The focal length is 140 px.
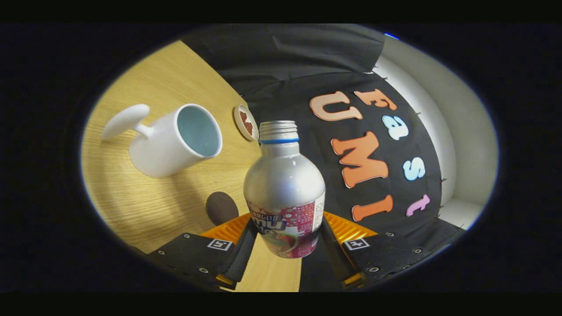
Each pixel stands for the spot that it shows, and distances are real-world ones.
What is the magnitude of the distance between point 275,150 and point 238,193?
28.4 centimetres

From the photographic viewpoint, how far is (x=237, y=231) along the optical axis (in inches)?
4.05

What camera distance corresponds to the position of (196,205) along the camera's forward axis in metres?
0.18

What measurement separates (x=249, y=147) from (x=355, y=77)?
960 mm

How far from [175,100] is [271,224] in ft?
0.92

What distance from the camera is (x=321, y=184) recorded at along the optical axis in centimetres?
10.8

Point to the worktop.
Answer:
(145, 206)

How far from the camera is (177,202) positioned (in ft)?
0.48

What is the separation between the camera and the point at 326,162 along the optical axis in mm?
816

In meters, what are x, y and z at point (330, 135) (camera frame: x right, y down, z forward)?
(0.271, -0.195, 0.814)

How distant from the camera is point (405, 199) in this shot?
70.7cm

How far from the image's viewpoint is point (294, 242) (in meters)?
0.11

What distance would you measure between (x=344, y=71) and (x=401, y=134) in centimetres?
65.3

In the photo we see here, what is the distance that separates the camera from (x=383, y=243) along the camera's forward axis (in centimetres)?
6.3

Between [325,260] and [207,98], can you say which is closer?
[207,98]

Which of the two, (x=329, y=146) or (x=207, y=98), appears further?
(x=329, y=146)

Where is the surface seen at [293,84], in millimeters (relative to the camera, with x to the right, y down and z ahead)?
(55, -591, 805)
